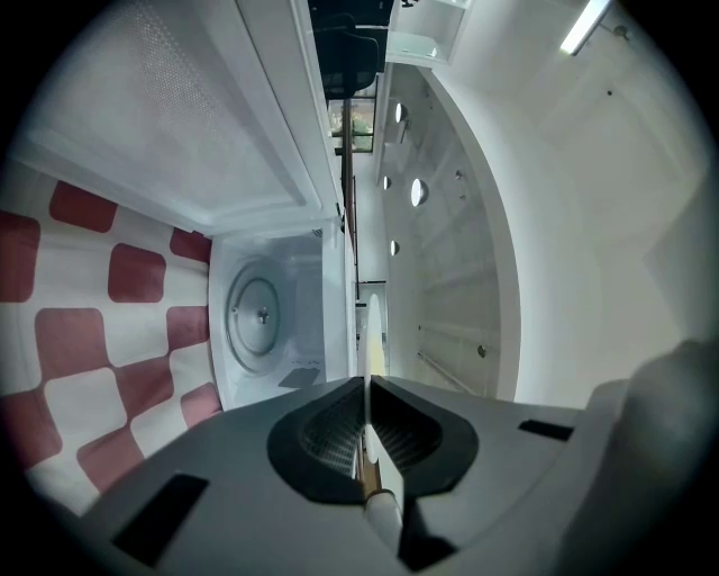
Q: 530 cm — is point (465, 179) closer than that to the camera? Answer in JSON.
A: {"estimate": true}
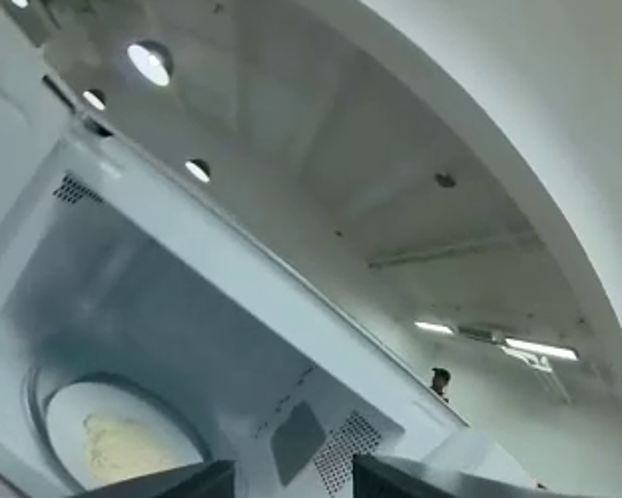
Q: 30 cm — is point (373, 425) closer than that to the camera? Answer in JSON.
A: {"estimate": true}
